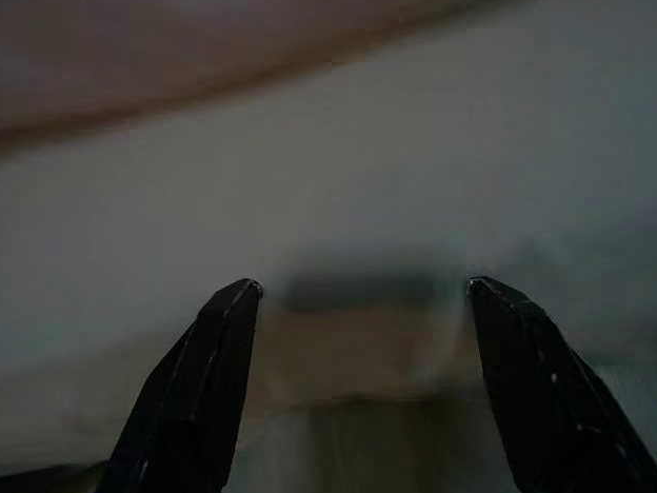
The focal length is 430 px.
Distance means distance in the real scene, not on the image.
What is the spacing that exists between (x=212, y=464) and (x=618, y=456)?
6.4 centimetres

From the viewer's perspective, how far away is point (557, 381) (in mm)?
71

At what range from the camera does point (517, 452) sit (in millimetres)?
80

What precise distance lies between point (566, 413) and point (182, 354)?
0.066 metres

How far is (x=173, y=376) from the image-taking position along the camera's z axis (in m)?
0.075

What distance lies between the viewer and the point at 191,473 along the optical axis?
73 mm

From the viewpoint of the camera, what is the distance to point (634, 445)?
0.062 meters

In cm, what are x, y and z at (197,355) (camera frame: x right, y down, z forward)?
(-2.4, 2.0, 7.8)

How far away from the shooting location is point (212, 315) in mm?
87

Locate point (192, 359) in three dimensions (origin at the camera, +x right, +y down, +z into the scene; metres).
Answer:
(-0.024, 0.020, 0.077)

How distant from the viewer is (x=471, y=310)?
0.118 metres

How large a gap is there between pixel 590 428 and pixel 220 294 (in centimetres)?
7.4

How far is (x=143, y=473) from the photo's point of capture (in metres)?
0.062

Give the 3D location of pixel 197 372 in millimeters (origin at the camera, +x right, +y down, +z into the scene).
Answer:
(-23, 22, 75)

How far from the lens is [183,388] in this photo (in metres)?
0.072
